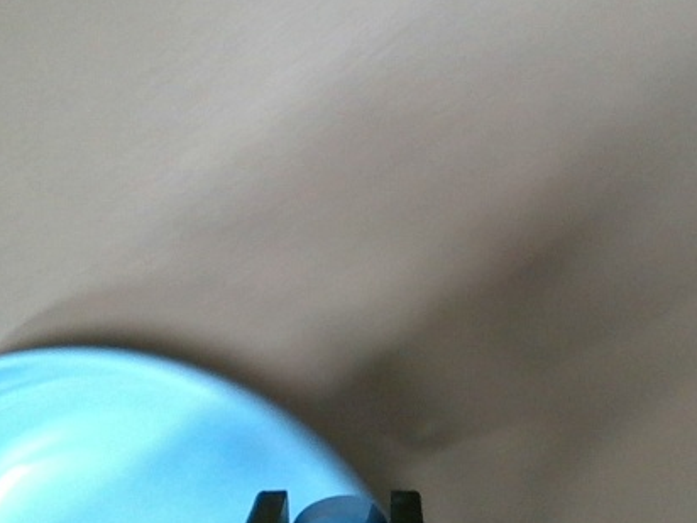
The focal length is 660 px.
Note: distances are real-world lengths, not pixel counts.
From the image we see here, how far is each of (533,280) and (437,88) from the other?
0.065 meters

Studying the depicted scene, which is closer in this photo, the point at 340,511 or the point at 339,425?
the point at 340,511

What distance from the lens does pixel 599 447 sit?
0.691 ft

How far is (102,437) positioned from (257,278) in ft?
0.239

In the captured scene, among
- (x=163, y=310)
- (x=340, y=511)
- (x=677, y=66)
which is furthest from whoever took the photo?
(x=163, y=310)

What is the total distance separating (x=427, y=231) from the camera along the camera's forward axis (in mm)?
200

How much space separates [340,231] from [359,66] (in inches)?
1.90

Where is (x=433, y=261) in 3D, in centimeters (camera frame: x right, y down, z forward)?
(2.6, 0.0, 20.1)

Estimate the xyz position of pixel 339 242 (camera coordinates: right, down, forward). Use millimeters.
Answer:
(-3, -6, 202)

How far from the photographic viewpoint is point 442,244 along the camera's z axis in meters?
0.200

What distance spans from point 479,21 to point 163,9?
0.091 m

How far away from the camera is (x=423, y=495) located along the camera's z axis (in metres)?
0.218

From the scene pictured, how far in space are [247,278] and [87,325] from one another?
0.181 ft

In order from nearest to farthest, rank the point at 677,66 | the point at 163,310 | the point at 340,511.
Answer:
1. the point at 340,511
2. the point at 677,66
3. the point at 163,310

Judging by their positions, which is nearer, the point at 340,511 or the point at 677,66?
the point at 340,511

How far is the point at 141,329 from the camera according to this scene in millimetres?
212

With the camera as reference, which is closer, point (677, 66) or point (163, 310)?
point (677, 66)

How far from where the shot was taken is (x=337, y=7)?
189 millimetres

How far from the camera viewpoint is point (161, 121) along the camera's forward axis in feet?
0.651

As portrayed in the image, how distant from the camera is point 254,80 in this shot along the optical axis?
0.194 metres

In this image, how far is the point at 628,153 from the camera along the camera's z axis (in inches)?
7.53

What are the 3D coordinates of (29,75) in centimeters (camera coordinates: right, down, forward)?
(-9.4, -5.5, 19.8)

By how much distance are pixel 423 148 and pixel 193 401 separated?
4.08 inches
